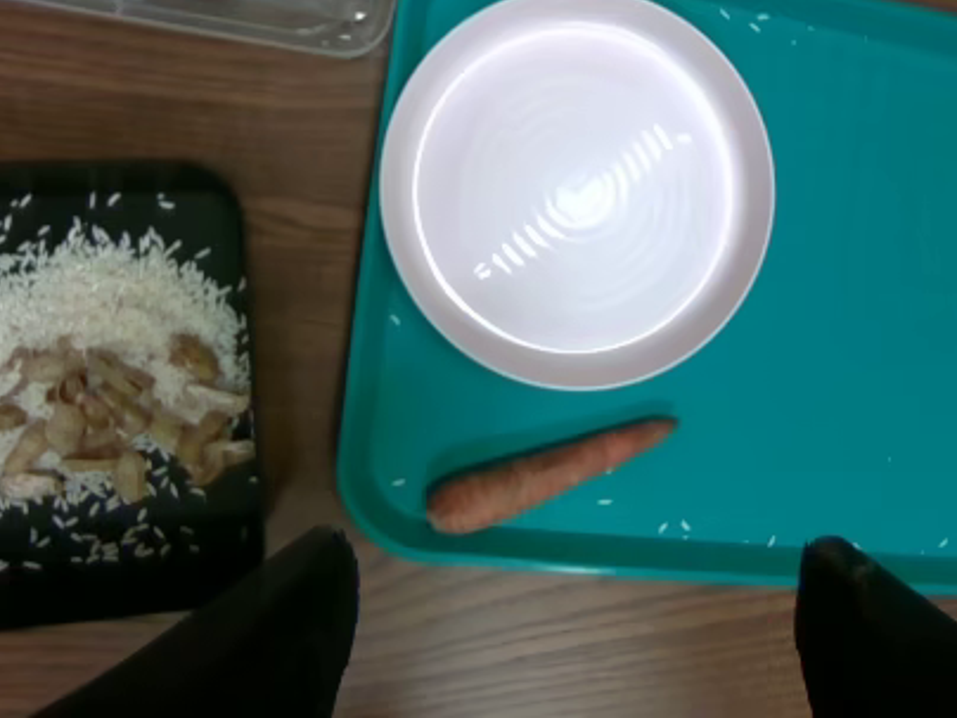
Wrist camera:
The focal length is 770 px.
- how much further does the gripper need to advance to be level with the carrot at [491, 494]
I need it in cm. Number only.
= 21.0
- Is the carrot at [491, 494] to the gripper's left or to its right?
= left
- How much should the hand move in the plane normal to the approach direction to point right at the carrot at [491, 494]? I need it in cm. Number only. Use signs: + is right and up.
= (-4.1, -16.9)
